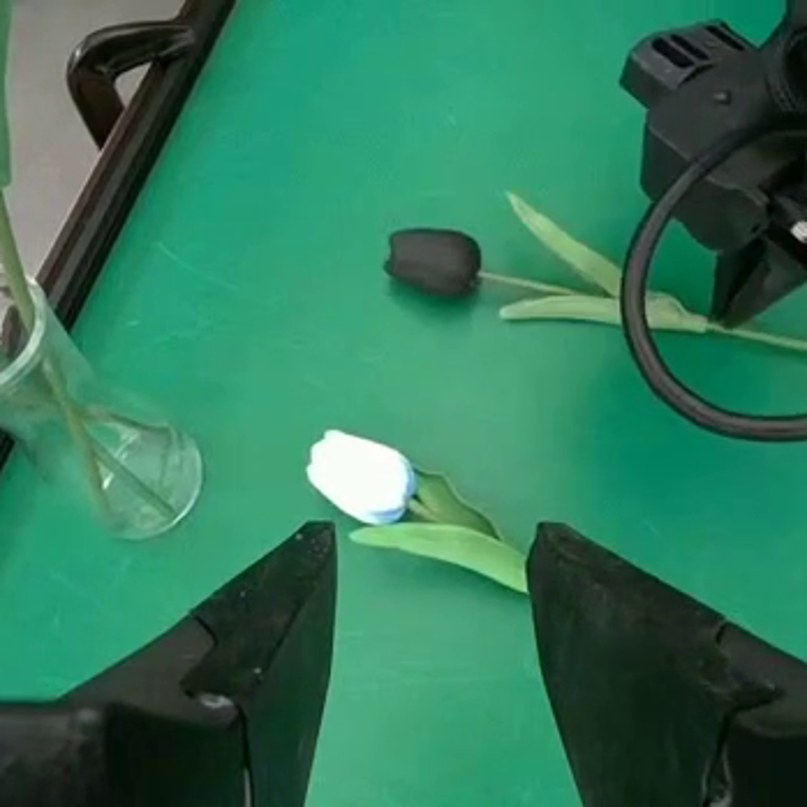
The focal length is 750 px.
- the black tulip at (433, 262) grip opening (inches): 1.8
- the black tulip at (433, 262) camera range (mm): 375
